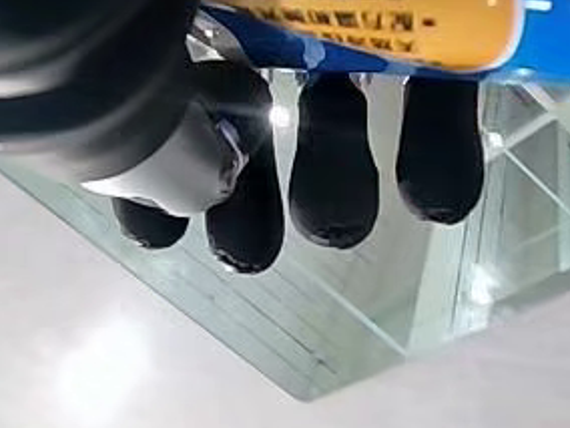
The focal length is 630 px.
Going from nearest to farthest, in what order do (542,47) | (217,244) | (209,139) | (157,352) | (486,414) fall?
1. (542,47)
2. (209,139)
3. (217,244)
4. (486,414)
5. (157,352)

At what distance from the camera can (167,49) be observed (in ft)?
0.243

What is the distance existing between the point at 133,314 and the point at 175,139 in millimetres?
585

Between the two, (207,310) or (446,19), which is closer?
(446,19)

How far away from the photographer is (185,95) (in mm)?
86

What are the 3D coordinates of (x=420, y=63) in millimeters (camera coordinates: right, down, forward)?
(18, -21, 85)

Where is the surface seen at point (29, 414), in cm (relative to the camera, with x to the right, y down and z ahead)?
(-34.0, 26.5, 85.0)

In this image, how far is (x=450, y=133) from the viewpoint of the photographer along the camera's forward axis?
129 mm

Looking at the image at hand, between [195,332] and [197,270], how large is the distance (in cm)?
7.8

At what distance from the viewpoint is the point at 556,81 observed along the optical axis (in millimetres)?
77

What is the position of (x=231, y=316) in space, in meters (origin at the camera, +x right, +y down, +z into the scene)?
(-0.052, 0.098, 0.613)

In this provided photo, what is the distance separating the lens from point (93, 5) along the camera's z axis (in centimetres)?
6.1

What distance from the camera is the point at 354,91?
5.70 inches

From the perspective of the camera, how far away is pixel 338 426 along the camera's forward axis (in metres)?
0.640

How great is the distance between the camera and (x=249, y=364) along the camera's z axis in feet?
2.074

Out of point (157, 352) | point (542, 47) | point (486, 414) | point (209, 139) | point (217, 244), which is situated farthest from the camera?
point (157, 352)

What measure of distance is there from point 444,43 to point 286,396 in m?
0.601

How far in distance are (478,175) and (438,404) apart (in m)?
0.474

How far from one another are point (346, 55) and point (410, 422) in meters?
0.558

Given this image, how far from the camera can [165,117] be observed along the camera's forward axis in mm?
83
